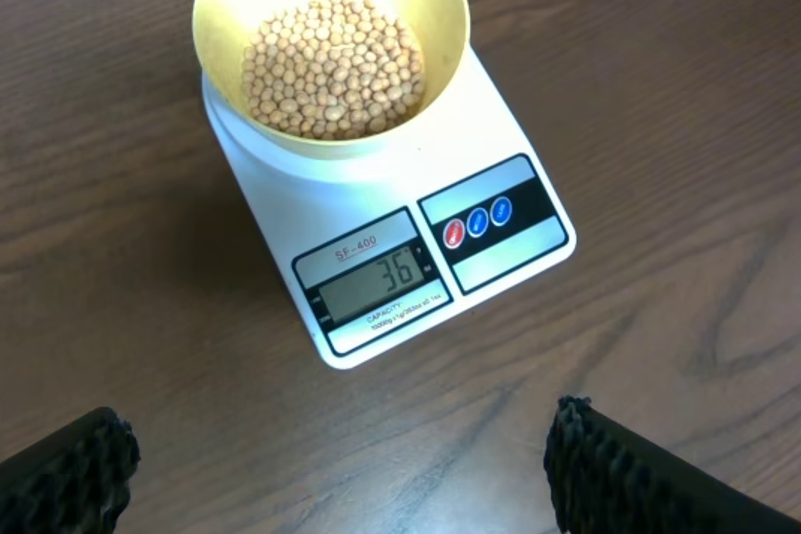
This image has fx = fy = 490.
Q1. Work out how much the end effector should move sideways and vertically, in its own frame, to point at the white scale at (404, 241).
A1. Right by 32mm / down by 28mm.

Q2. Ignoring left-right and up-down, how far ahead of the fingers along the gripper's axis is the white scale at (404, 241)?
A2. Roughly 161mm.

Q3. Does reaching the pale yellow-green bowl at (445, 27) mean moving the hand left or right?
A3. Right.

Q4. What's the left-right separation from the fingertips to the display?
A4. Right by 23mm.

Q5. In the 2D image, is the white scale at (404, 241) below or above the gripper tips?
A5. Above.

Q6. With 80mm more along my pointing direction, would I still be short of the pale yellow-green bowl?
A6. Yep.

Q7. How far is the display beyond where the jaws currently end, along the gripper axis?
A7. Roughly 151mm.

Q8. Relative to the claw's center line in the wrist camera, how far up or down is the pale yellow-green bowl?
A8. Up by 73mm.

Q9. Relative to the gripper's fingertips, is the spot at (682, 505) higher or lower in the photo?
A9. Lower.

